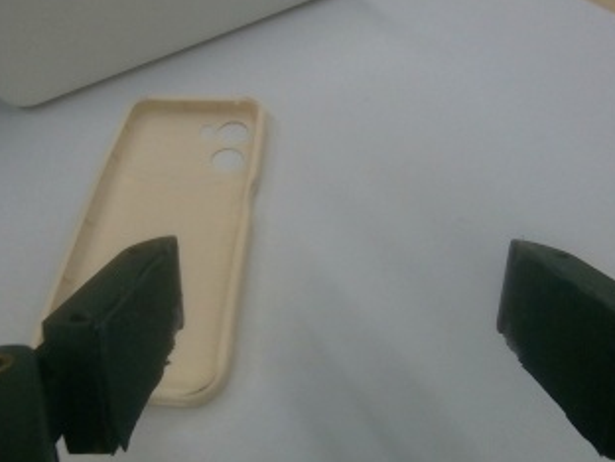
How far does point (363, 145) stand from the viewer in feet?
0.783

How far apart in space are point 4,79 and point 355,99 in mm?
202

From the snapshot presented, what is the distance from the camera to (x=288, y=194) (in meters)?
0.221

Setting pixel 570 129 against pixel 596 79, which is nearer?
pixel 570 129

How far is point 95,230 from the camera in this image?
211 millimetres

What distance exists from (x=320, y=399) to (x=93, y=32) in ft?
0.767

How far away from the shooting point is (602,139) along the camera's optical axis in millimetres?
238

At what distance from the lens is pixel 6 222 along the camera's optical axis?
21.4 cm

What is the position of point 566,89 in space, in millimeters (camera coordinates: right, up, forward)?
(157, 86, 261)

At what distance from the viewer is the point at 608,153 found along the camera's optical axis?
23.3cm

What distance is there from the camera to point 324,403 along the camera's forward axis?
0.545 feet

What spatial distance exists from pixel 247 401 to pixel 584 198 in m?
0.190

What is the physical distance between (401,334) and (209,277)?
0.288 ft

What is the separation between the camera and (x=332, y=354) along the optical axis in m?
0.176

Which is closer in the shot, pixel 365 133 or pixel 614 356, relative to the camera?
pixel 614 356

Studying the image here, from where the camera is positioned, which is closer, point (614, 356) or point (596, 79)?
point (614, 356)

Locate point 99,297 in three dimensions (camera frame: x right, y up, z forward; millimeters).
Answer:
(-35, -11, 71)
